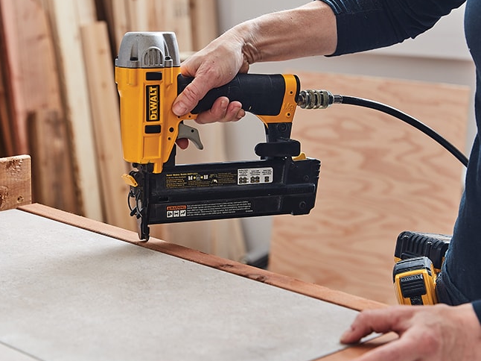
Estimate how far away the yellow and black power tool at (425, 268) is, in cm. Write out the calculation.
Opposite edges: (420, 232), (420, 305)
Physical size across the view ≈ 13.6 cm
Size in the image = 305 - 232 = 73 px
Focal length ≈ 810 px
Distance = focal length * physical size / size in the image = 810 * 13.6 / 73 = 150.9 cm
